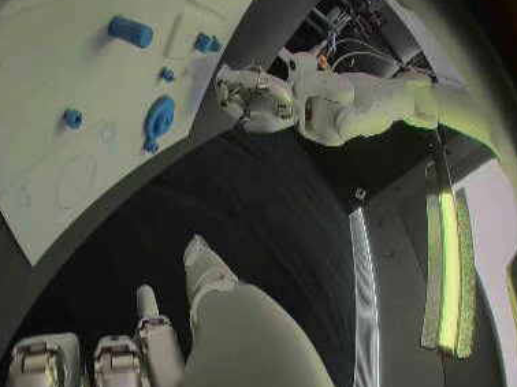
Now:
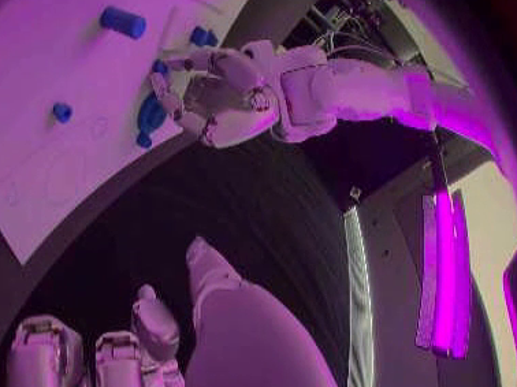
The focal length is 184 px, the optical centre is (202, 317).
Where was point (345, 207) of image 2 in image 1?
[350, 208]
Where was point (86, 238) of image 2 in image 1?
[95, 240]
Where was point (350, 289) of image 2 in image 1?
[356, 289]
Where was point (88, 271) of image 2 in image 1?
[96, 271]
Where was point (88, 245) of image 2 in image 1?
[96, 246]
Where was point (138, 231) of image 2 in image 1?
[145, 233]
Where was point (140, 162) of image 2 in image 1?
[147, 165]
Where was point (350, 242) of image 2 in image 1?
[356, 243]
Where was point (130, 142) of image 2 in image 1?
[138, 147]
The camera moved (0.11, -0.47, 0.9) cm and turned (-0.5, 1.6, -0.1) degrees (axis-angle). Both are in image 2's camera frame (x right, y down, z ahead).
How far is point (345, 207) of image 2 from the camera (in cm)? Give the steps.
Same point in image 1: (350, 208)
Lens distortion: too large to triangulate
Estimated depth ~ 238.6 cm
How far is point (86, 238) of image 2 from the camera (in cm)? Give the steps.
Same point in image 1: (95, 240)
Lens distortion: too large to triangulate
Estimated depth ~ 28.5 cm
